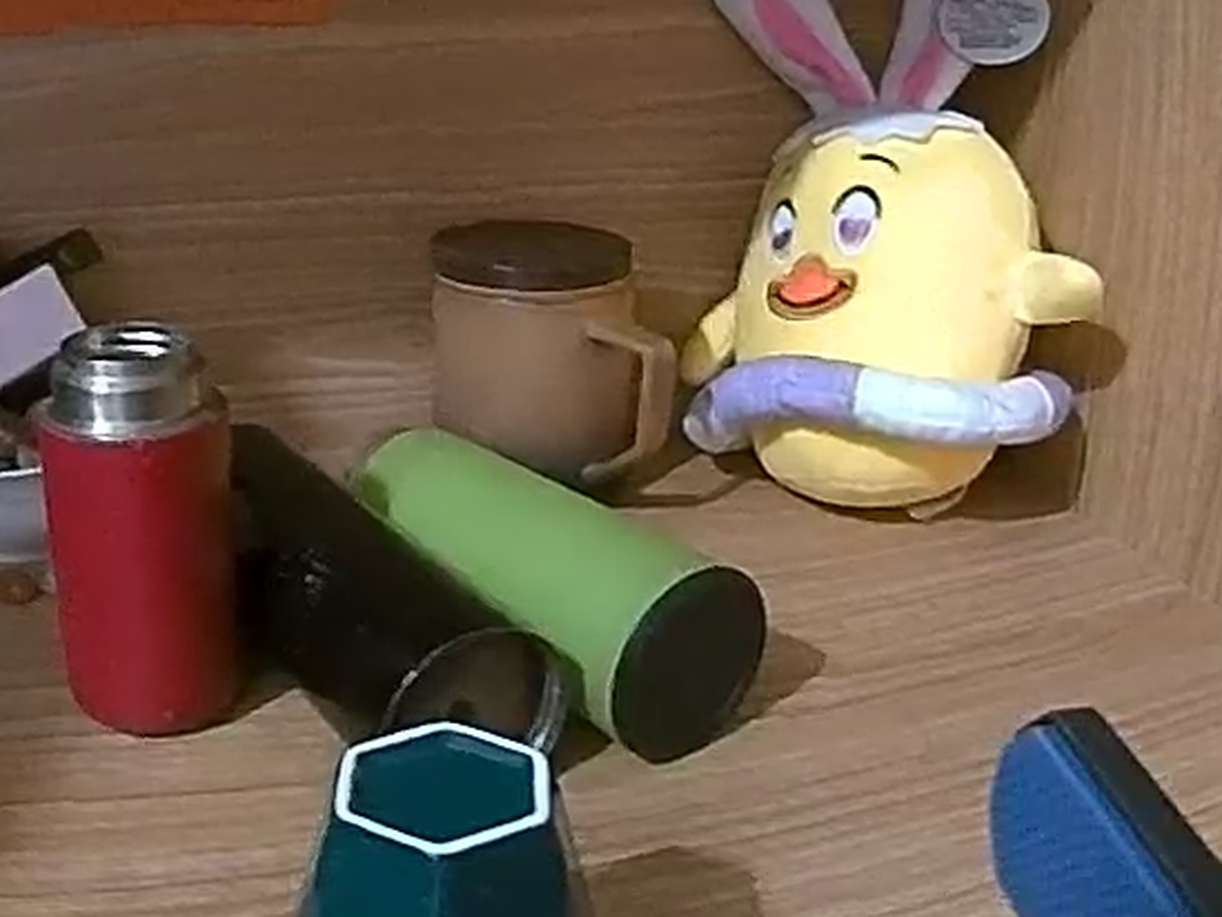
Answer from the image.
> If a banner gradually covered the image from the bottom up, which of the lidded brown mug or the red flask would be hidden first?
The red flask.
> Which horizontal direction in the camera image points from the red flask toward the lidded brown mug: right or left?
Right.
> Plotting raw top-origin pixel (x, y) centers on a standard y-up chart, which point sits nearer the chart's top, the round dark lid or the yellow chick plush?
The round dark lid.
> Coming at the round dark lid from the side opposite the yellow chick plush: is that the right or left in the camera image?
Left.
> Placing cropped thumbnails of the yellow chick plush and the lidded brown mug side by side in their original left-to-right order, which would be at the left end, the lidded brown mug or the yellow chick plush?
The lidded brown mug.
